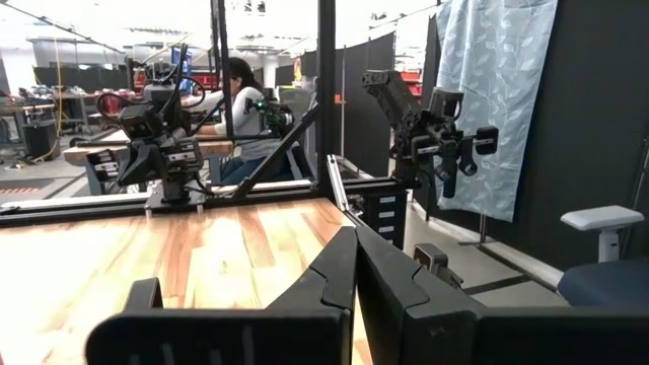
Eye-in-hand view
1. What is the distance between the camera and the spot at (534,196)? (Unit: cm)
Somewhere near 210.2 centimetres.
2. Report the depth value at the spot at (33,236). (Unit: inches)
I'd say 24.5 inches.
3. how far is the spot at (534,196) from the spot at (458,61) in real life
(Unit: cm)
102.6 centimetres or so.
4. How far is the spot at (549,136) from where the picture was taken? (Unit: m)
1.941 metres or so.
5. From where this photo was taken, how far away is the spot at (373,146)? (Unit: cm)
Roughly 379.8 centimetres.
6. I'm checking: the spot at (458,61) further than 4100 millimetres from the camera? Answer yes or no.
No
